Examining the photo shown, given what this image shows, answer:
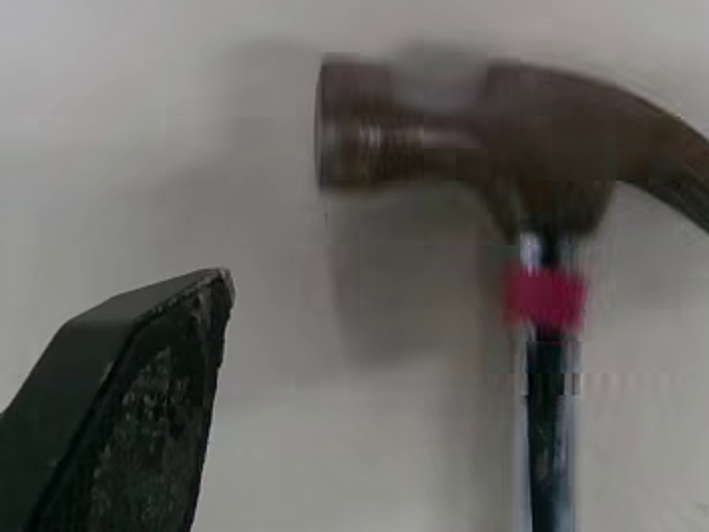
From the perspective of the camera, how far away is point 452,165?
0.352 ft

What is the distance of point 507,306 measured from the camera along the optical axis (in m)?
0.119

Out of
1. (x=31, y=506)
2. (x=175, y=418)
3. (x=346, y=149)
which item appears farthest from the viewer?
(x=346, y=149)

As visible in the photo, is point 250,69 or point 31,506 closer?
point 31,506

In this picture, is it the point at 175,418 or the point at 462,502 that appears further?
the point at 462,502

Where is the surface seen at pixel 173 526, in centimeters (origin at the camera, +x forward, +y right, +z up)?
(8.4, -1.8, -2.6)

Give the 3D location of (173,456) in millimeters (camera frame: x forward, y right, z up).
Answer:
(83, -18, -19)

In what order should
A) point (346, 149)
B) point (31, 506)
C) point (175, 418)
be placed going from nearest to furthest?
point (31, 506) < point (175, 418) < point (346, 149)

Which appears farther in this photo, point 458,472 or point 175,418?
point 458,472

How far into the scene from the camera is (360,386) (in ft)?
0.392

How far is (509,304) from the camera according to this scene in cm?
11.7

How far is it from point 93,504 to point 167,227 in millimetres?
60

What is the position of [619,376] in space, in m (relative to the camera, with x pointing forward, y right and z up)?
(0.117, 0.040, -0.017)

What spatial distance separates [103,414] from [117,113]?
6.7 cm

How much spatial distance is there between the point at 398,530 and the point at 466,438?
17 millimetres

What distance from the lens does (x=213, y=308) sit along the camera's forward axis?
0.100m

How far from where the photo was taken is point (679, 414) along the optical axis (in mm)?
116

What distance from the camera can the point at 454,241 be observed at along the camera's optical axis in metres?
0.121

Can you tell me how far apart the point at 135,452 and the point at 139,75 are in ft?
0.227

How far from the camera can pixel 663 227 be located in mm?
120

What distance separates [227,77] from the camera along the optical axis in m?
0.123

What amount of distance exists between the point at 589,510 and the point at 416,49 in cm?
7.5
